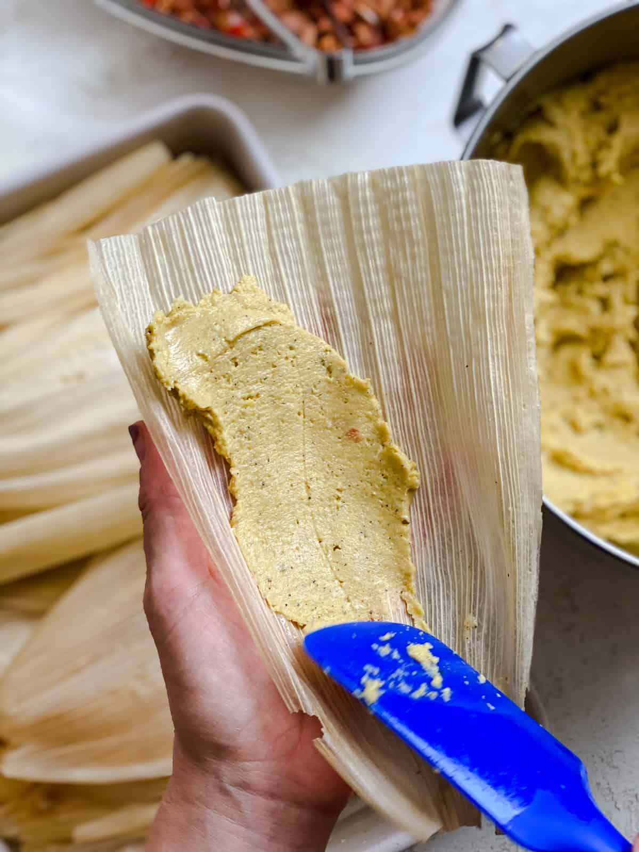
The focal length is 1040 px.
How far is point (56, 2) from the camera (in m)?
0.54
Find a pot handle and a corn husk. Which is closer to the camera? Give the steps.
Pot handle: pixel (499, 63), depth ≈ 40.5 cm
Corn husk: pixel (428, 387), depth ≈ 35.4 cm
Depths: 35.4 < 40.5
Answer: corn husk
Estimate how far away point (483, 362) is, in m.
0.35
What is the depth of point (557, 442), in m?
0.43
